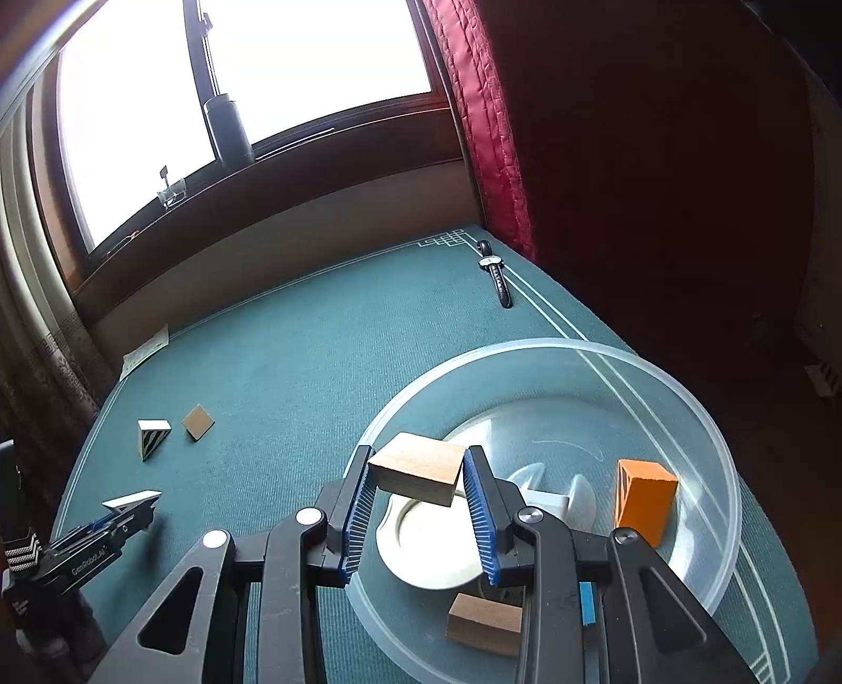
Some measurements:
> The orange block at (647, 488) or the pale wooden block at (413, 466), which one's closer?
The pale wooden block.
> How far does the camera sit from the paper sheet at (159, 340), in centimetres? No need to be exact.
51 centimetres.
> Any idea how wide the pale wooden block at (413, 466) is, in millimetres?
31 millimetres.
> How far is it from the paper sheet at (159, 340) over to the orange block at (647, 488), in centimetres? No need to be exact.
78 centimetres.
